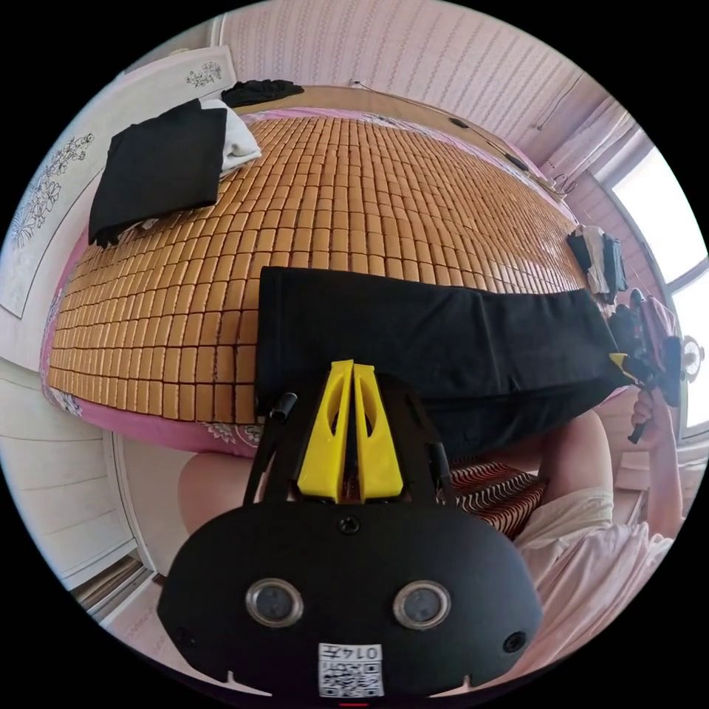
Input: Compute the depth of the point at <229, 419> in camera coordinates. Give it in inches.
Output: approx. 8.1 inches
Input: Is the point at <426, 212> nearer to the camera than the point at <245, 273>, or the other way round?
Output: the point at <245, 273>
Input: Estimate depth: the point at <257, 185>. Give it in inches.
Output: approx. 11.1 inches
Input: does the point at <431, 266> sit further than 20 inches away from the lens
Reply YES or NO.
Output: NO
Input: Tell me how far into the scene the point at <381, 213> sits, measured from the camera. Give it in inches.
Output: approx. 11.9 inches
